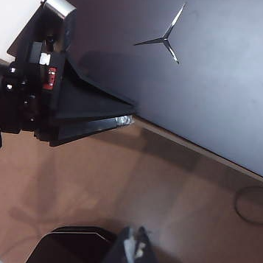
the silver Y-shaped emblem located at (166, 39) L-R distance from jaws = 6 mm to the right
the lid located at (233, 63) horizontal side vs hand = right
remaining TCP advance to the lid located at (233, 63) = 273 mm
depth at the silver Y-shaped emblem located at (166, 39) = 395 mm
